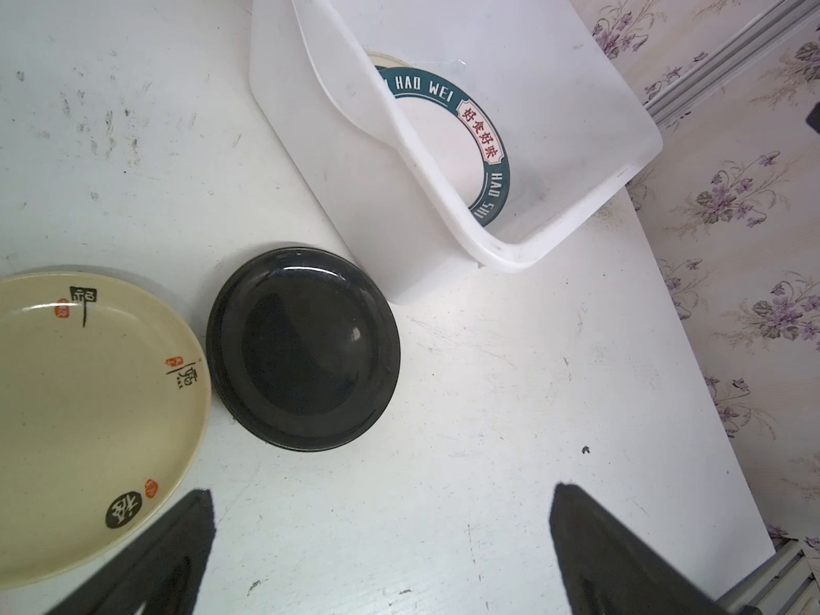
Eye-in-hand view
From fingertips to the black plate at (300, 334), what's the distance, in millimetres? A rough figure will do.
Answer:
200 millimetres
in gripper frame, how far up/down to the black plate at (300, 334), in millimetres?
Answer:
down 55 millimetres
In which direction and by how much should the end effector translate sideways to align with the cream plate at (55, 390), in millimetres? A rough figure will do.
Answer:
left 189 millimetres
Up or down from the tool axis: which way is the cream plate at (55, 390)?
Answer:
down
